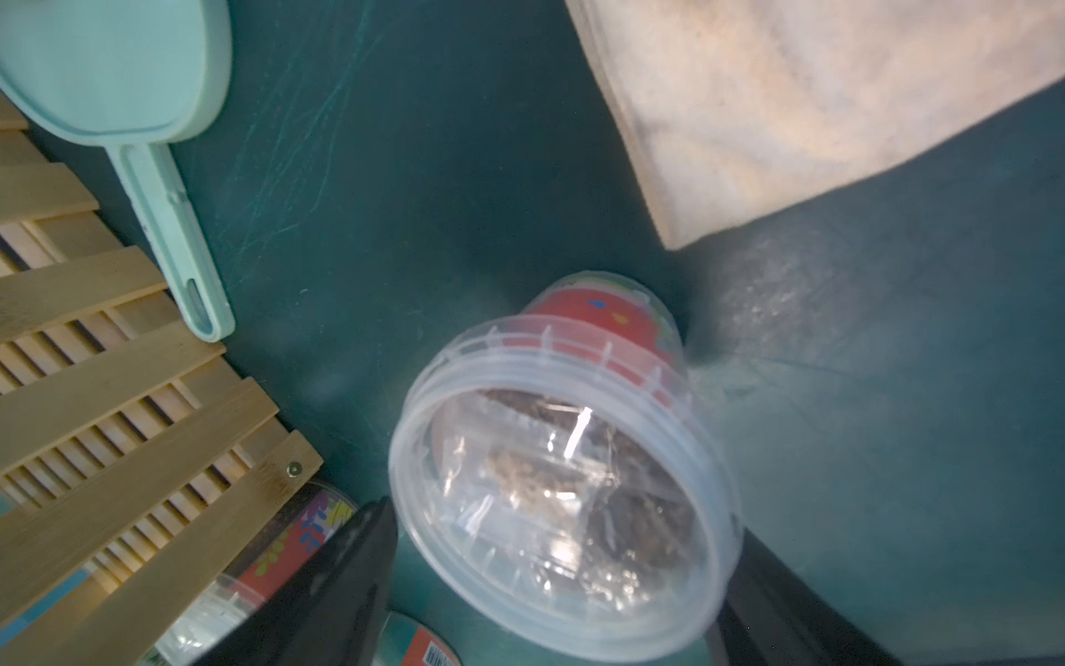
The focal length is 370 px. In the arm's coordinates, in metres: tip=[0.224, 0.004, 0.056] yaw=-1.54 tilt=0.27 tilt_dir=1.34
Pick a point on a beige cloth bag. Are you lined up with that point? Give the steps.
Beige cloth bag: at (767, 100)
Spot straight below the gripper: (535, 525)
Error right in the picture ~ 0.044 m
Error up in the picture ~ 0.092 m
Picture right, in the arm's axes = (cos(yaw), sin(yaw)) = (cos(-1.54), sin(-1.54)) = (0.031, -1.000)
Picture up, in the arm's axes = (-sin(yaw), cos(yaw)) = (1.000, 0.031)
Move = error right * picture right + error up * picture up = 0.044 * (0.031, -1.000) + 0.092 * (1.000, 0.031) = (0.093, -0.041) m
Target = tip + move = (0.224, 0.004) + (0.093, -0.041) = (0.317, -0.037) m
Length of the move = sqrt(0.093**2 + (-0.041)**2) = 0.102 m
Lined up (within 0.02 m)? 0.102 >= 0.02, so no
